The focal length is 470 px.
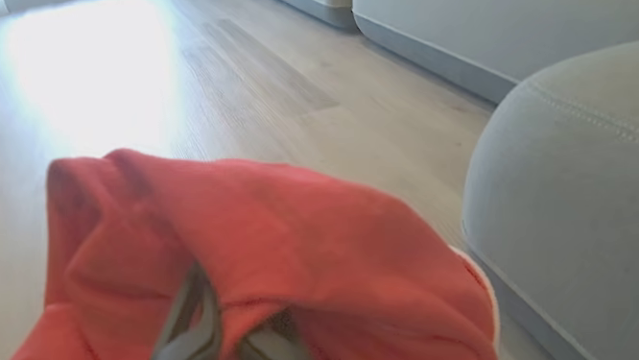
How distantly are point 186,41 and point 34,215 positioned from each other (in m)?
1.182

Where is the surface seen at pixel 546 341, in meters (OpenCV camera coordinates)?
(0.267, 0.193, 0.591)

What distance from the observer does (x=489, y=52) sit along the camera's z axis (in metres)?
1.156

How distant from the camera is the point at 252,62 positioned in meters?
1.679

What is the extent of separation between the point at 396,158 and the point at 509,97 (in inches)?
19.83

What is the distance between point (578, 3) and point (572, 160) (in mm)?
573

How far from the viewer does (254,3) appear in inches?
94.66

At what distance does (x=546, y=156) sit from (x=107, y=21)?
244.2 centimetres

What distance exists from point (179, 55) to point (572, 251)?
1636mm

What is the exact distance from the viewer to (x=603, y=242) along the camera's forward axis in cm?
48.1

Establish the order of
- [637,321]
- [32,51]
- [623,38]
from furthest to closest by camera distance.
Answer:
[32,51], [623,38], [637,321]

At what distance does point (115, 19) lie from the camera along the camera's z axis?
241.8 centimetres

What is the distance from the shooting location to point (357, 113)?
1.283 metres

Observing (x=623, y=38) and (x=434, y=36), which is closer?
(x=623, y=38)

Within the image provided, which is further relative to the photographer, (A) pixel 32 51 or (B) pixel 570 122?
(A) pixel 32 51

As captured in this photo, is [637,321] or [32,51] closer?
[637,321]

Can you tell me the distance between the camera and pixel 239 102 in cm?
140.0

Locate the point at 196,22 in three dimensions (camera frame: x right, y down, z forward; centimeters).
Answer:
(-57.9, -73.6, 219.6)

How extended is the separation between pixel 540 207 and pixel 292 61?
4.023 ft

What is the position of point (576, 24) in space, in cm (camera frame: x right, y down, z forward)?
(46.2, -28.2, 95.2)

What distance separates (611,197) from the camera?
1.544ft

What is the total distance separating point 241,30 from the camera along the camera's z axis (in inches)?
79.39

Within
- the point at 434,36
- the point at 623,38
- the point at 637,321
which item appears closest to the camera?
the point at 637,321
